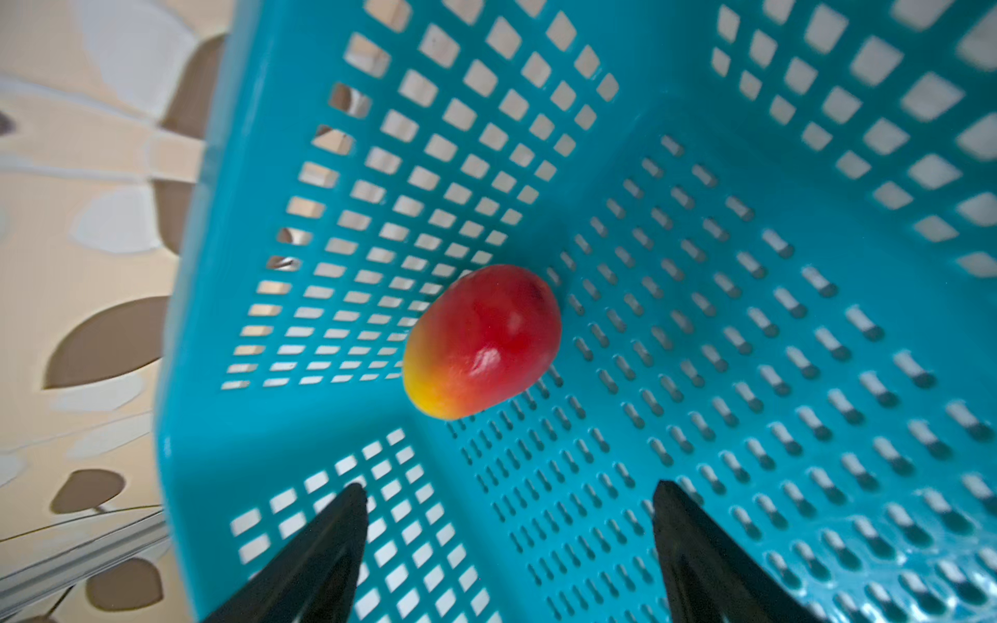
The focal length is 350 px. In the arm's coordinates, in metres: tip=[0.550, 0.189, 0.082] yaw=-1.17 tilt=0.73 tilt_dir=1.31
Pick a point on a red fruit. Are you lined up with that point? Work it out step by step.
Red fruit: pixel (486, 336)
Spot straight below the gripper: (593, 425)
Error right in the picture ≈ -0.020 m
Error up in the picture ≈ 0.039 m
Picture right, in the arm's axes = (cos(yaw), sin(yaw)) = (cos(-1.17), sin(-1.17)) = (0.390, -0.921)
Picture up, in the arm's axes = (-sin(yaw), cos(yaw)) = (0.921, 0.390)
Move = error right * picture right + error up * picture up = -0.020 * (0.390, -0.921) + 0.039 * (0.921, 0.390) = (0.028, 0.034) m
Target = tip + move = (0.550, 0.189) + (0.028, 0.034) = (0.578, 0.223) m
Distance to move = sqrt(0.028^2 + 0.034^2) = 0.044 m
Lined up (within 0.02 m)? 0.044 >= 0.02, so no
